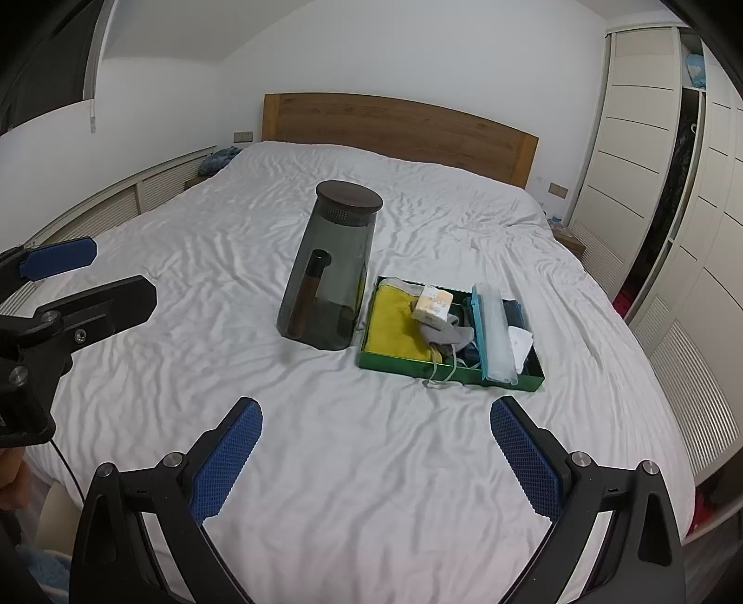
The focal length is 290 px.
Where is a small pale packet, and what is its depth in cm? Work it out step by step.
Pixel: (434, 305)
Endpoints: (418, 299), (448, 312)
Apparent size = sqrt((448 - 418)**2 + (312 - 299)**2) = 33 px
Real size ~ 4.8 cm
Distance from the camera = focal length * real size / apparent size = 290 * 4.8 / 33 = 42.2 cm
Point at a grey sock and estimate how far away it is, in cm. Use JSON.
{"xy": [446, 335], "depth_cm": 41.3}
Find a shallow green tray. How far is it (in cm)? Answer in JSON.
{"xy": [409, 363], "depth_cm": 38.0}
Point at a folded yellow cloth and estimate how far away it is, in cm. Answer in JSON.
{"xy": [393, 325], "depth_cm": 44.6}
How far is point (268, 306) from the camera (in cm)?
45.2
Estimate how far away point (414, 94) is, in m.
1.326
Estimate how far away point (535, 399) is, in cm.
37.8
